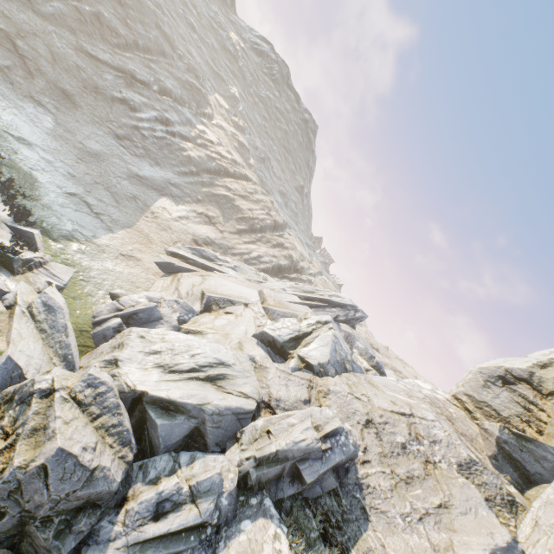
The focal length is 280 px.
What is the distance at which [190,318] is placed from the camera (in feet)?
52.1

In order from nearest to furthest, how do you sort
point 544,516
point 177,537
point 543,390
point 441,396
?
point 177,537
point 544,516
point 543,390
point 441,396

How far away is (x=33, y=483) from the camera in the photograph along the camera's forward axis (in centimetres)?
552

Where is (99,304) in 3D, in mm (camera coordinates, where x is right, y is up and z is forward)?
(-8807, -1357, 13781)

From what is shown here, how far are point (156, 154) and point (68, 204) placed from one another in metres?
14.5

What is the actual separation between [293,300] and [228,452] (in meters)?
14.1

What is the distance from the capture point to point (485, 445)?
12.8 metres

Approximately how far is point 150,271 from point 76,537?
590 inches

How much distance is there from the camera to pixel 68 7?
25391mm

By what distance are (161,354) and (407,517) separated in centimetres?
997

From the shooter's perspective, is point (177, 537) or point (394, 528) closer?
point (177, 537)

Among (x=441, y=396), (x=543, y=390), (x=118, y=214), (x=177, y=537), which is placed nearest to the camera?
(x=177, y=537)

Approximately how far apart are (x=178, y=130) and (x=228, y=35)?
194 ft

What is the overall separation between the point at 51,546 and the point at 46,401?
2960 mm

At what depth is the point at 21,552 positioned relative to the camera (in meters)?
6.20

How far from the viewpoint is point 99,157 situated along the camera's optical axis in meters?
22.0

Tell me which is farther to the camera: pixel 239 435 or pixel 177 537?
pixel 239 435

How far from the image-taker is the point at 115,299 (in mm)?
14695

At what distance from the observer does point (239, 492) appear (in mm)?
8539

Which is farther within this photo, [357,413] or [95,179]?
[95,179]

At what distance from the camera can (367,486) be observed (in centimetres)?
950

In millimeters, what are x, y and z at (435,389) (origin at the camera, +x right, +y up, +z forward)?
(9811, -6977, 17109)

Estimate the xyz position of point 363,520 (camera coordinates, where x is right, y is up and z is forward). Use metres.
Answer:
(2.67, -7.55, 8.58)
